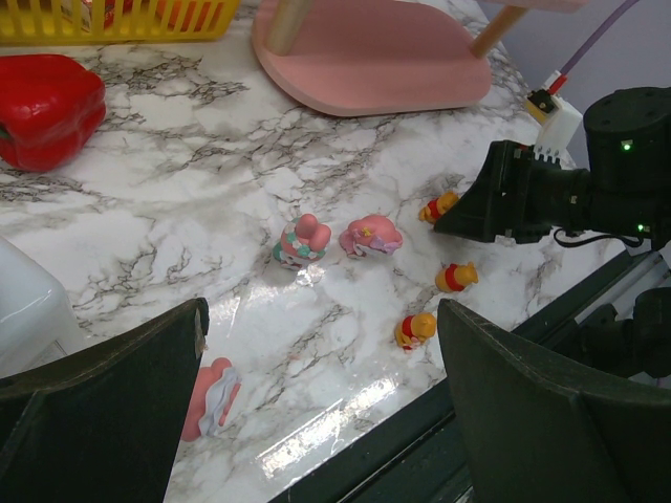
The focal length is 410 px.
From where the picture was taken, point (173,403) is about 0.120 meters away.
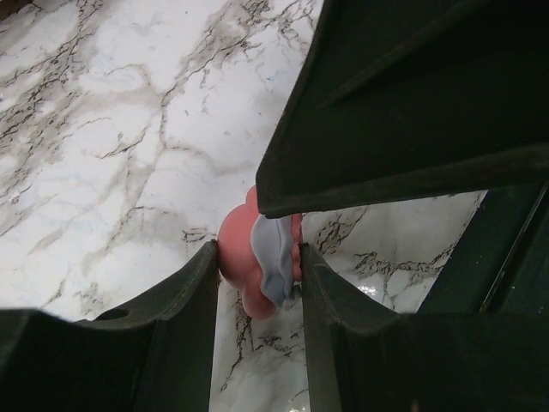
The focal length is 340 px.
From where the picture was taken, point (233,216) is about 0.145 meters away.
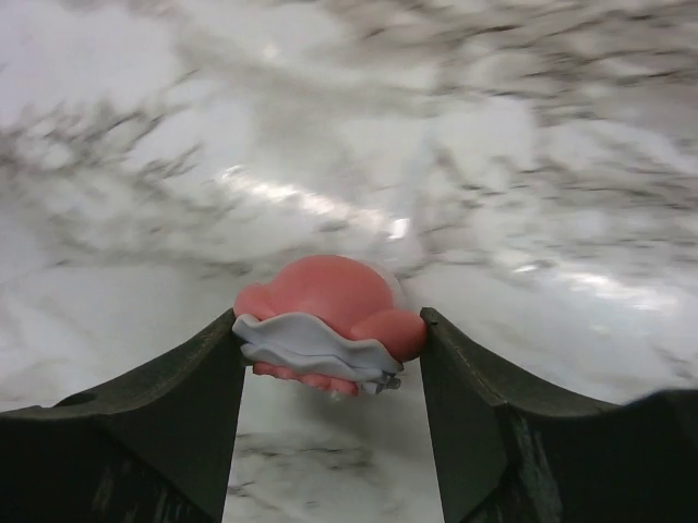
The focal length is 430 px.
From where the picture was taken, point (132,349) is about 0.194 meters away.
